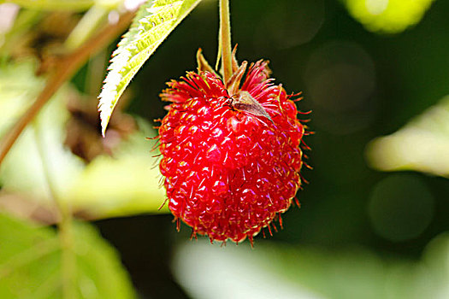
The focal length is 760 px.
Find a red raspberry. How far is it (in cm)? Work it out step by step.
Position in the image: (229, 153)
Edges: (233, 240), (243, 64)
Size in the image = √((243 − 233)² + (240 − 64)²) = 176 px
Actual size ≈ 2.1 cm
Depth = focal length × actual size / size in the image = 760 × 2.1 / 176 = 9.1 cm
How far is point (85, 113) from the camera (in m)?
0.127
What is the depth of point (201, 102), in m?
0.091
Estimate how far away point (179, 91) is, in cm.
9.4
